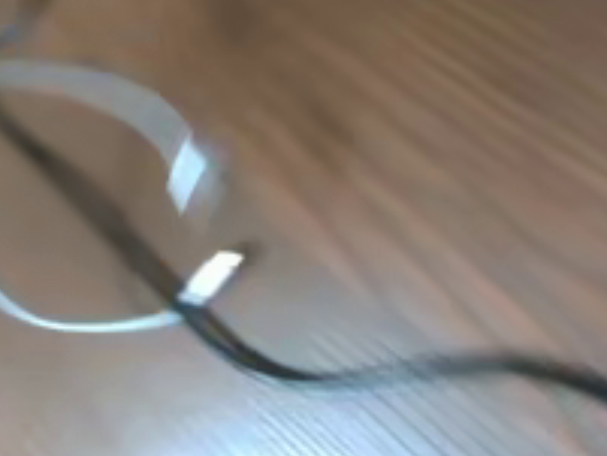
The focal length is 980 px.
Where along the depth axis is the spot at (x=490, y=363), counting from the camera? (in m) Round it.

0.36 m.

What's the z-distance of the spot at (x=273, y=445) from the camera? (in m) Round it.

0.39 m.

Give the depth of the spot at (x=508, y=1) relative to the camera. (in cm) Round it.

37 cm.

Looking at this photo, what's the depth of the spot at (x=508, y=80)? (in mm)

364 mm.

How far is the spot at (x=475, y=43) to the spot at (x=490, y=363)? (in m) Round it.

0.12 m.

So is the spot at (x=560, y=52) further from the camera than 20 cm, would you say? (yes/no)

Yes.

